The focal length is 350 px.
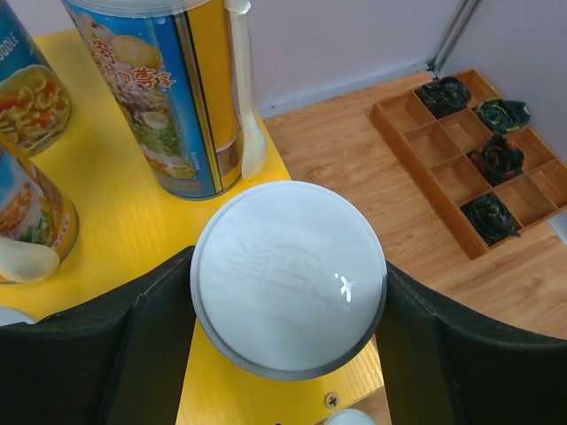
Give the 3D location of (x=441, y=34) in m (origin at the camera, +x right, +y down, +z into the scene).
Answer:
(0.338, -0.403, 0.758)

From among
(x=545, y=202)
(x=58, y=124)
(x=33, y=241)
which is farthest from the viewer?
(x=545, y=202)

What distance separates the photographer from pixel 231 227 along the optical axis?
11.5cm

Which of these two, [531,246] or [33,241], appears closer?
[33,241]

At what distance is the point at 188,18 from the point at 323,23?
56.5cm

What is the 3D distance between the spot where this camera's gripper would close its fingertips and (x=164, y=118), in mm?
85

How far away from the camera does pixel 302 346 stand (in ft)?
0.348

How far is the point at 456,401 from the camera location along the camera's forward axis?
0.070 meters

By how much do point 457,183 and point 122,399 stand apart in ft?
2.276

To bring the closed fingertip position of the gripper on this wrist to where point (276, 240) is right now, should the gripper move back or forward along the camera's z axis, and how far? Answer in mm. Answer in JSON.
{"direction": "back", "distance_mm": 35}

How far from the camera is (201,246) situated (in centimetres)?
11.4

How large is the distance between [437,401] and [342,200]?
6.6cm

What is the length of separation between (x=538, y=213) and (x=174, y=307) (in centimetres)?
71.9

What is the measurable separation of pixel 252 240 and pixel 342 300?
35 millimetres

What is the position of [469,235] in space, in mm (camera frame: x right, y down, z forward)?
(309, 35, 587)

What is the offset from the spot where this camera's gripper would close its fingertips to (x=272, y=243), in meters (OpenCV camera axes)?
(-0.005, -0.010, -0.036)

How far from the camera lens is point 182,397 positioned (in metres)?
0.182

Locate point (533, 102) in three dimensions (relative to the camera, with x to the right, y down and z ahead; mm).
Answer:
(479, -222, 669)

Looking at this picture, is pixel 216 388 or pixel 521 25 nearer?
pixel 216 388

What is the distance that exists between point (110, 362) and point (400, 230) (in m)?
0.598

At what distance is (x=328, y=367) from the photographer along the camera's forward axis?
0.106 meters

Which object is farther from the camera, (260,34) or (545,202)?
(545,202)

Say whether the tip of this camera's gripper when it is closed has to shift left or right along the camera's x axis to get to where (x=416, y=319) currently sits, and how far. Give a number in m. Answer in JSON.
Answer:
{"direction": "right", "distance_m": 0.035}

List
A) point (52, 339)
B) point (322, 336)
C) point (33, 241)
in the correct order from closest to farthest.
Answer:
point (52, 339) < point (322, 336) < point (33, 241)

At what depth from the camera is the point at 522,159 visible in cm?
62.2

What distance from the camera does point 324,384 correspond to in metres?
0.190

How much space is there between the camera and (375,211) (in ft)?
2.075
